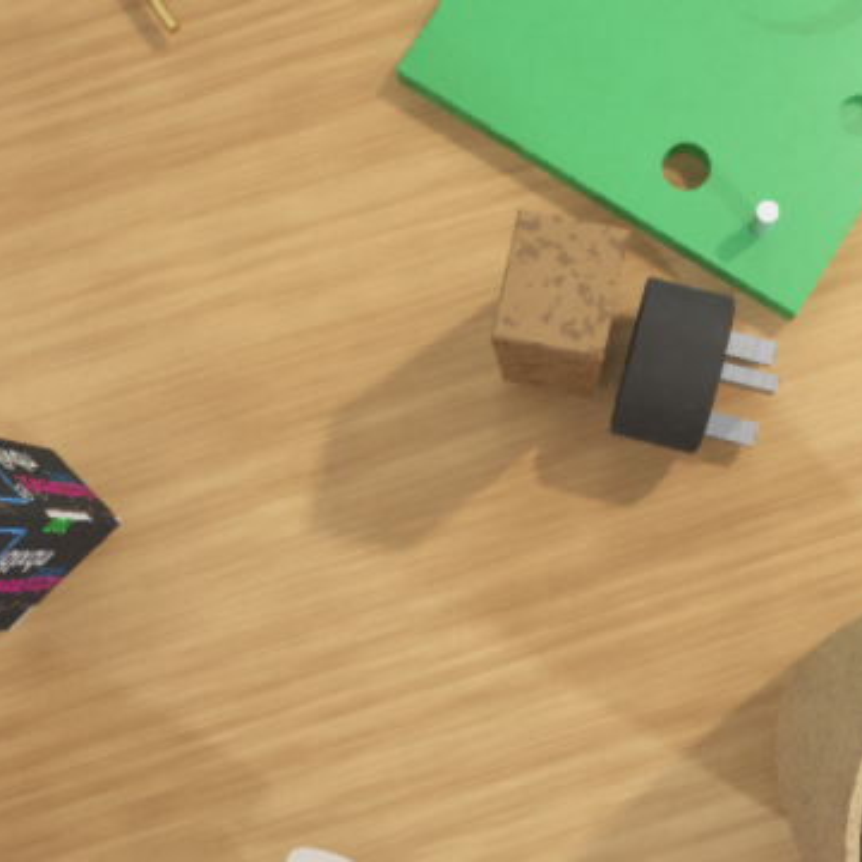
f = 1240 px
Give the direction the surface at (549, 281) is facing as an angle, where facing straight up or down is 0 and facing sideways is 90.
Roughly 0 deg.
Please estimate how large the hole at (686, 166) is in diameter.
Roughly 1.3 centimetres.
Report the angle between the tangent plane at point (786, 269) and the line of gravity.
Roughly 90 deg.
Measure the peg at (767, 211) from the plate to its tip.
Roughly 1.4 centimetres.
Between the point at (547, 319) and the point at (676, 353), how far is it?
Roughly 4.7 centimetres.
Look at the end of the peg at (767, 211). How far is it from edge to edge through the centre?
Roughly 0.6 centimetres.
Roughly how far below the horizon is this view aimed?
Roughly 82 deg.
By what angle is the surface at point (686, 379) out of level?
Roughly 5 deg.
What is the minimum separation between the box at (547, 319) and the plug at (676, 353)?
Roughly 0.6 centimetres.
